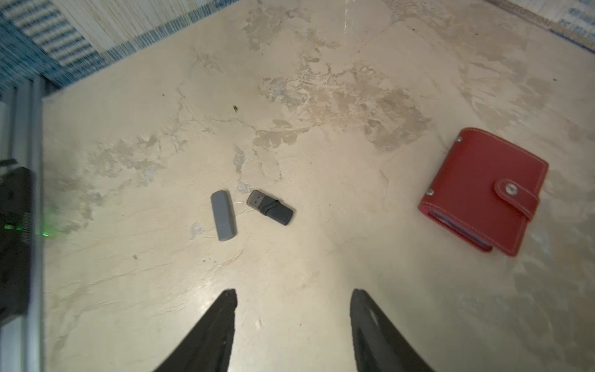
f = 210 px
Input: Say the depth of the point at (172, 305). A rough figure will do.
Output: roughly 212 millimeters
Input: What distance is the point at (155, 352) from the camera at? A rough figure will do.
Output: roughly 197 millimeters
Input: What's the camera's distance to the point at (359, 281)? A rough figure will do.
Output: roughly 201 millimeters
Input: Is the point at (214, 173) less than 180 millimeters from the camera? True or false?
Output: false
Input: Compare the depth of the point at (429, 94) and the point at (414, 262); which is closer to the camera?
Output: the point at (414, 262)
